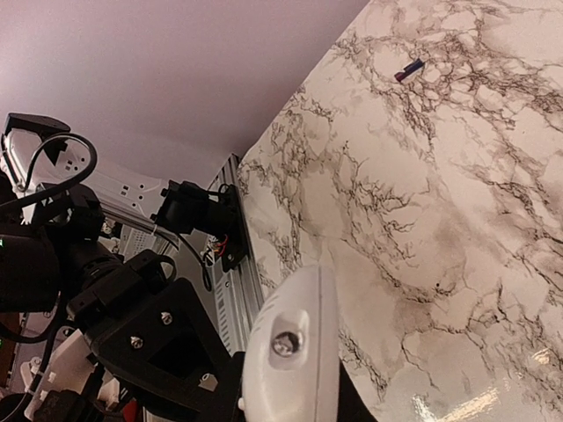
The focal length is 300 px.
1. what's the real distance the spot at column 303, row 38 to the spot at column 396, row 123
About 0.365 metres.
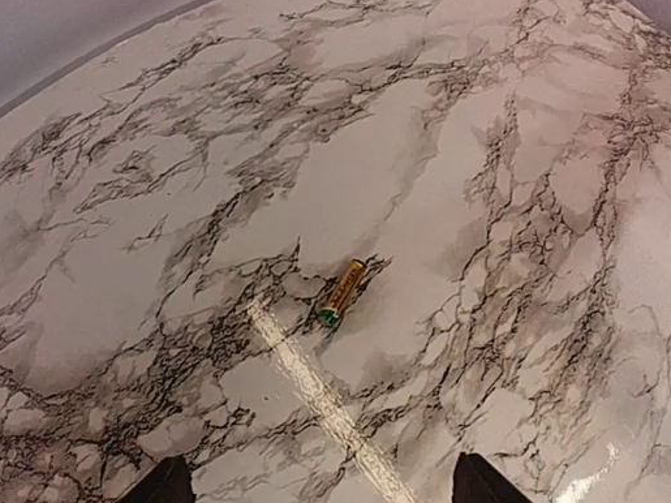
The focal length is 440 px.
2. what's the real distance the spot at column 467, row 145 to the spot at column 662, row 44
About 0.395 metres.
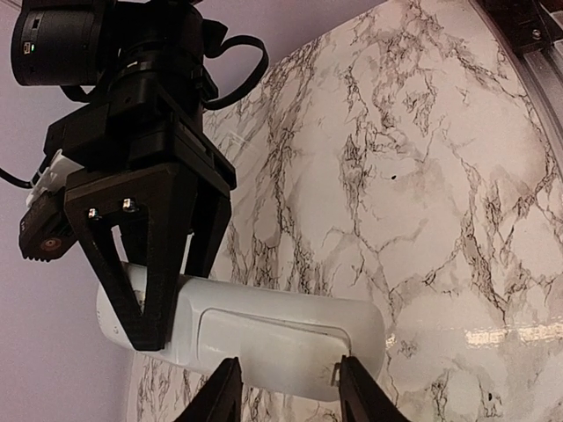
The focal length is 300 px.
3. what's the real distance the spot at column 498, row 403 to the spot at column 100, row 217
About 0.269 metres.
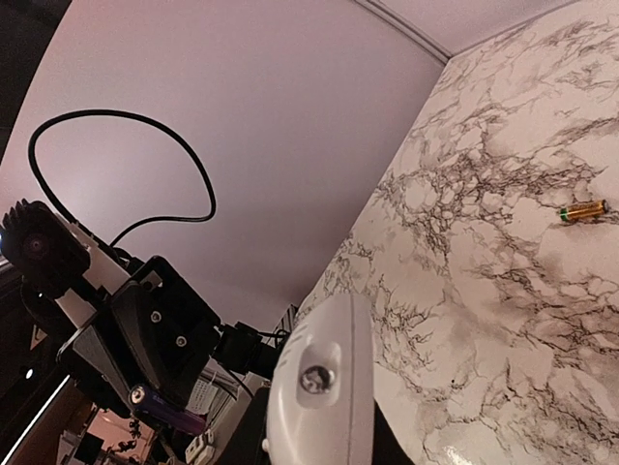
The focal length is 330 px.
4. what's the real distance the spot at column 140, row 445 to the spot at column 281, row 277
About 3.613 metres.
